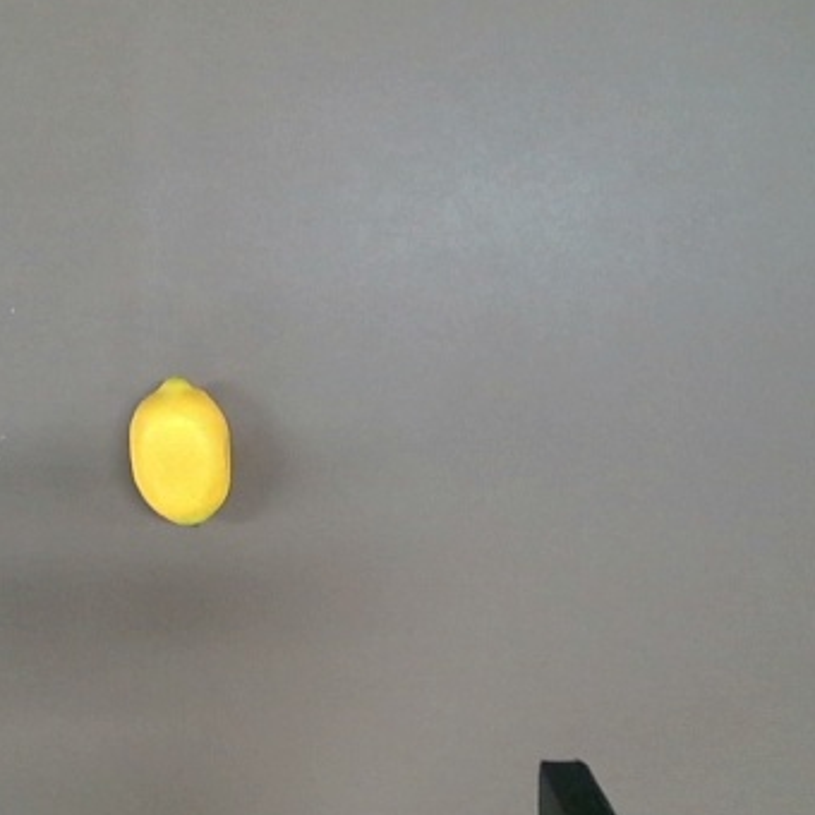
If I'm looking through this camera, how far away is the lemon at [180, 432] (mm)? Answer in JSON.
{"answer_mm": 544}

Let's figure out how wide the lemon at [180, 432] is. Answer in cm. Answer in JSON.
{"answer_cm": 5.9}

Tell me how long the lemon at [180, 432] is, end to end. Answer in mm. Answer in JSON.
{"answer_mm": 88}

